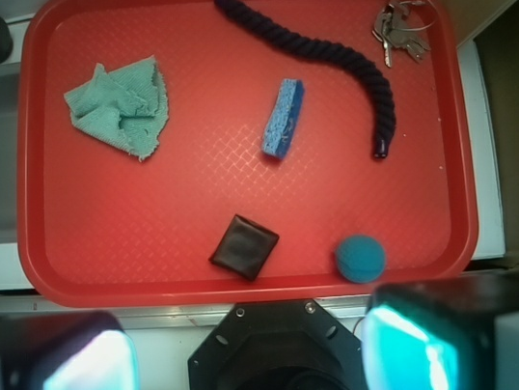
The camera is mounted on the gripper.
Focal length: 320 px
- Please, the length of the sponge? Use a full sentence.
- The estimated length of the sponge is 2.6 in.
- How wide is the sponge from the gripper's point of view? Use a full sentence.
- The real width of the sponge is roughly 0.9 in.
